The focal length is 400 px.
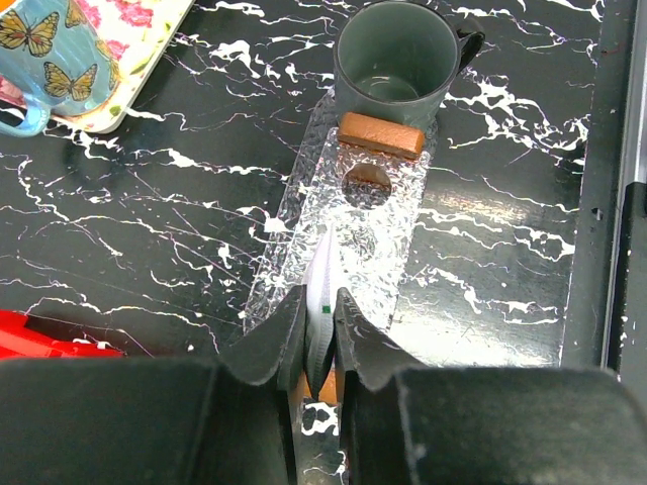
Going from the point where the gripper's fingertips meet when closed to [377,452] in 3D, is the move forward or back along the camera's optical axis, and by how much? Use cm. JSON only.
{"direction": "back", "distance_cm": 10.0}

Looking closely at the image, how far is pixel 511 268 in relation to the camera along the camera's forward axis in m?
0.331

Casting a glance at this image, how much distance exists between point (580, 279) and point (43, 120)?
1.590 ft

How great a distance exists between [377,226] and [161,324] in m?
0.196

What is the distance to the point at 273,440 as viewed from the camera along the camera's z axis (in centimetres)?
6.5

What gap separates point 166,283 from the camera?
1.094ft

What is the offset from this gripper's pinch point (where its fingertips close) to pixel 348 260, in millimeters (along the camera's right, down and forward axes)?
(18, -10, 117)

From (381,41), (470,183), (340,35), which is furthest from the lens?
(470,183)

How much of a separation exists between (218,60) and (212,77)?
0.80 inches

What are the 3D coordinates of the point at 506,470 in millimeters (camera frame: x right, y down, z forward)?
(13, 17, 29)

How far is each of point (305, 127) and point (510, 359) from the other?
0.266 metres

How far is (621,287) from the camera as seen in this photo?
327 millimetres

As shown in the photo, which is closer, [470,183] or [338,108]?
[338,108]

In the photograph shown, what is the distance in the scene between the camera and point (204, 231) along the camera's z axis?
344 millimetres

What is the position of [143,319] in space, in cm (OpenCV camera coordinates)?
(-15.1, 6.1, 32.6)

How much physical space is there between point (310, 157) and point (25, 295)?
0.274 metres

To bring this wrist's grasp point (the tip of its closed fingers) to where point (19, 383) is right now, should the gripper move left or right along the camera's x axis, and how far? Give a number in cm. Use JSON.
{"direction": "left", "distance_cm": 2.4}

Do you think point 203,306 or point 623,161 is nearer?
point 203,306

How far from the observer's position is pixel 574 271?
333mm

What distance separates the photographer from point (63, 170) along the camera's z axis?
36.2cm

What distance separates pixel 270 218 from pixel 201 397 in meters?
0.311

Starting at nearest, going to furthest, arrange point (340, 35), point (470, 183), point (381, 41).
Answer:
point (340, 35) < point (381, 41) < point (470, 183)

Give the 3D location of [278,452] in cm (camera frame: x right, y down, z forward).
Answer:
(-0.9, 3.8, 7.2)

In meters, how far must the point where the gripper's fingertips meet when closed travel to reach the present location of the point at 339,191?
0.142

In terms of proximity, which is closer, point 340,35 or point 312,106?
point 340,35

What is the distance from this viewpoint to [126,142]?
368 millimetres

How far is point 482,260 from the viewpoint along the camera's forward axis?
1.094ft
